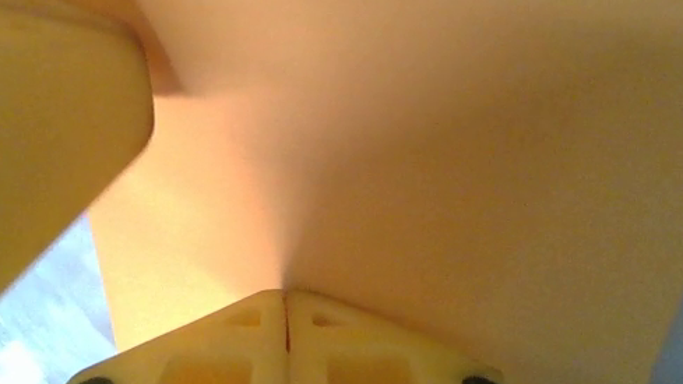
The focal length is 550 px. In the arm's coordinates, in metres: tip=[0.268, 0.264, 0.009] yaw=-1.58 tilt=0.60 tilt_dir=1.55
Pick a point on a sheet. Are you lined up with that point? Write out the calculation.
Sheet: at (422, 23)
Spot straight below the gripper: (289, 315)
Error right in the picture ≈ 0.018 m
Error up in the picture ≈ 0.054 m
Picture right, in the arm's axes = (cos(yaw), sin(yaw)) = (cos(-1.58), sin(-1.58)) = (-0.009, -1.000)
Picture up, in the arm's axes = (-sin(yaw), cos(yaw)) = (1.000, -0.009)
Move = error right × picture right + error up × picture up = 0.018 × (-0.009, -1.000) + 0.054 × (1.000, -0.009) = (0.054, -0.018) m
Goal = tip + move = (0.268, 0.264) + (0.054, -0.018) = (0.322, 0.246) m
Distance to move = √(0.054² + (-0.018)²) = 0.057 m
Lined up (within 0.02 m)? 0.057 ≥ 0.02, so no
